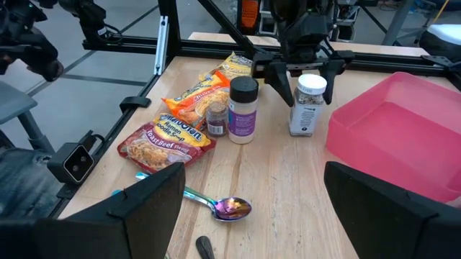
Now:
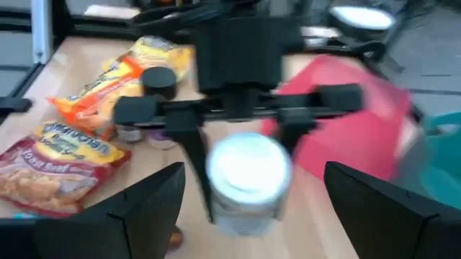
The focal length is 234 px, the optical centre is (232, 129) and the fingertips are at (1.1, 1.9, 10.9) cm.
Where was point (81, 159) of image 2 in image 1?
[182, 140]
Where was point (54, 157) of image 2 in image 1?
[165, 137]
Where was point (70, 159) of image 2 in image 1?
[175, 140]
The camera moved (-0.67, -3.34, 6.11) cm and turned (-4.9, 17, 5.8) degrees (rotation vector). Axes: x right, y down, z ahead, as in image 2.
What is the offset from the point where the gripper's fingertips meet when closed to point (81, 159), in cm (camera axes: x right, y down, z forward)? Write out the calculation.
In image 1: (182, 140)
Lens distortion: small
Corrected for the turn = (182, 140) rotated by (4.9, -17, -5.8) degrees = (103, 129)
Shift in y = 129 - 159 = -30 px
Pixels from centre = 129 - 129 = 0 px
Depth = (focal length * move down - pixels from centre * move ahead) / shift = (234 * (-3.34) - 0 * 6.11) / (-30) = (-781.56 - 0) / (-30) = -781.56 / (-30) = 26.1 cm
Right of the camera ≈ -17.1 cm
Down from the camera ≈ 3.3 cm
Offset = (right, down, depth) - fingertips = (-17.1, 3.3, 26.1) - (1.1, 1.9, 10.9) = (-18.2, 1.4, 15.2) cm
Between the fingers? no
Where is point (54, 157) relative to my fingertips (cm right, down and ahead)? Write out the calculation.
In image 1: (165, 137)
Lens distortion: small
Corrected for the turn = (165, 137) rotated by (4.9, -17, -5.8) degrees = (81, 128)
Shift in y = 128 - 157 = -29 px
Pixels from centre = 128 - 129 = -1 px
Depth = (focal length * move down - pixels from centre * move ahead) / shift = (234 * (-3.34) - (-1) * 6.11) / (-29) = (-781.56 - (-6.11)) / (-29) = -775.45 / (-29) = 26.7 cm
Right of the camera ≈ -20.6 cm
Down from the camera ≈ 3.2 cm
Offset = (right, down, depth) - fingertips = (-20.6, 3.2, 26.7) - (1.1, 1.9, 10.9) = (-21.7, 1.3, 15.8) cm
Between the fingers? no
